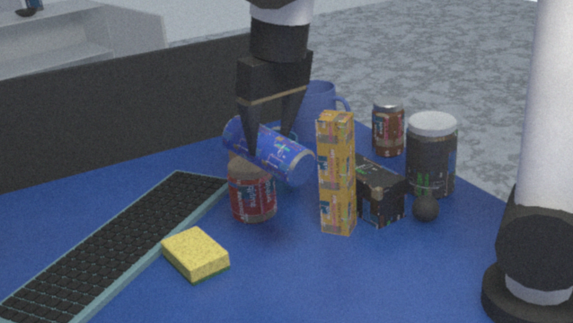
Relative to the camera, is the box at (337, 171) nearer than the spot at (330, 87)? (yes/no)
yes
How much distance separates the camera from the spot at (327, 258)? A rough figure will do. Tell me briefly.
Depth: 0.86 m.
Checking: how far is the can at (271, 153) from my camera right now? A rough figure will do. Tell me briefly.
0.77 m.
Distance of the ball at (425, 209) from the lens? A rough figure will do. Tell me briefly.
It's roughly 0.89 m from the lens.
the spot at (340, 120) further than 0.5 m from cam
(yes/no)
yes
